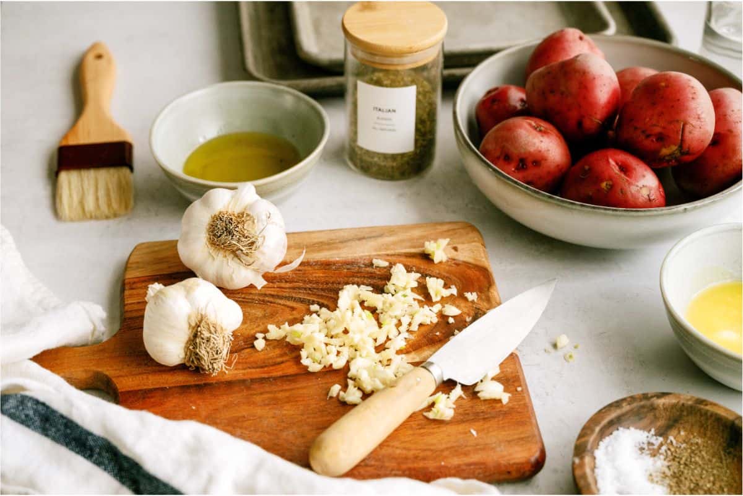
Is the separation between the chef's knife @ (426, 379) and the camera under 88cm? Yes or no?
yes
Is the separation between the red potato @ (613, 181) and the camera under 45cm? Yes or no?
no
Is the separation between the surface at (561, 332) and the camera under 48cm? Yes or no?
no
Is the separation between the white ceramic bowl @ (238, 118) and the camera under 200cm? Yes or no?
yes
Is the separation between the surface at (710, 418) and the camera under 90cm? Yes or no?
yes
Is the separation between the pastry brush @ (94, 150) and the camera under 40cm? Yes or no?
no
